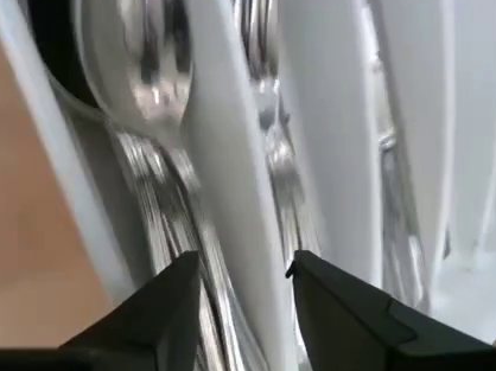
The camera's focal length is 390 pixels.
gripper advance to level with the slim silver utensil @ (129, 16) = 0.02 metres
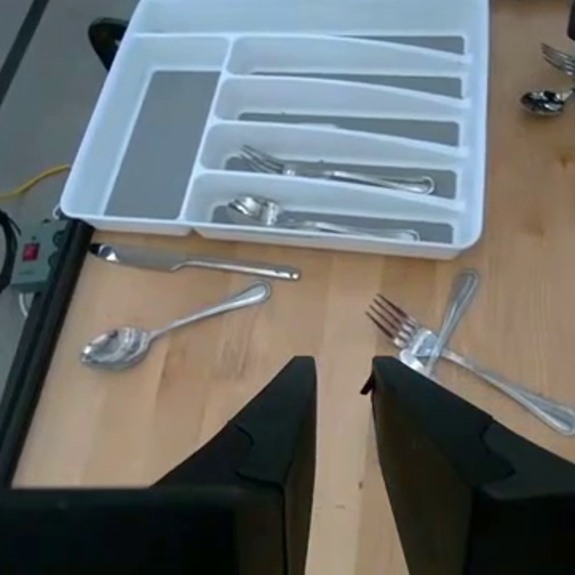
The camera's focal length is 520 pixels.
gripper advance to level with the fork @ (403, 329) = 0.31 metres
